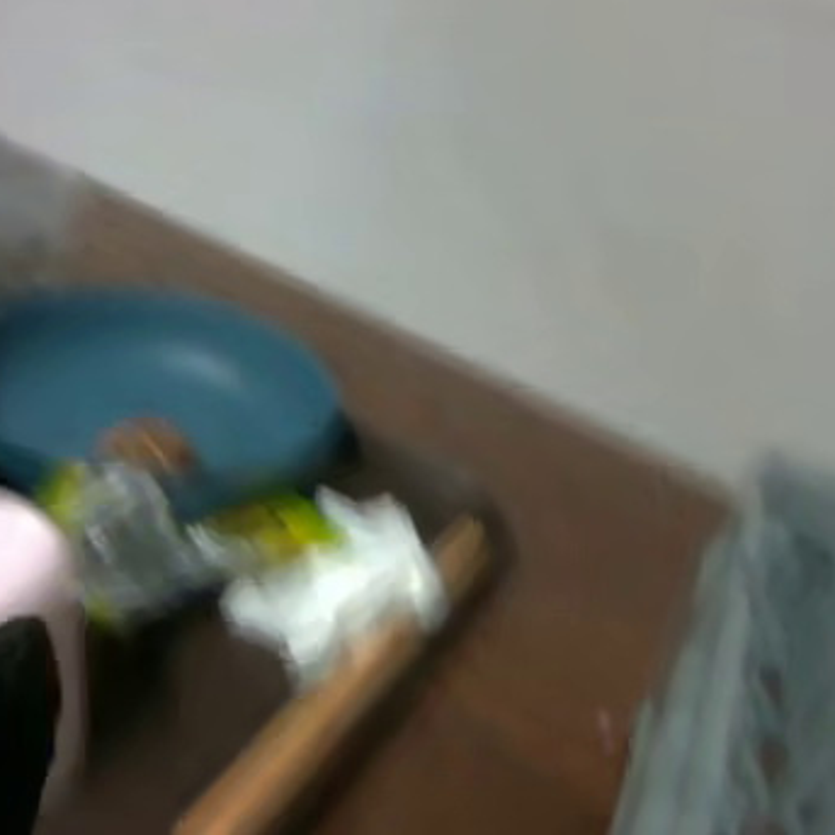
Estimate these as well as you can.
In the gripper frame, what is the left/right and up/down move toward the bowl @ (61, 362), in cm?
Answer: Left: 23.8 cm and down: 10.1 cm
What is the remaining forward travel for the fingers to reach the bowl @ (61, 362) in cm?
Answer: 34.9 cm
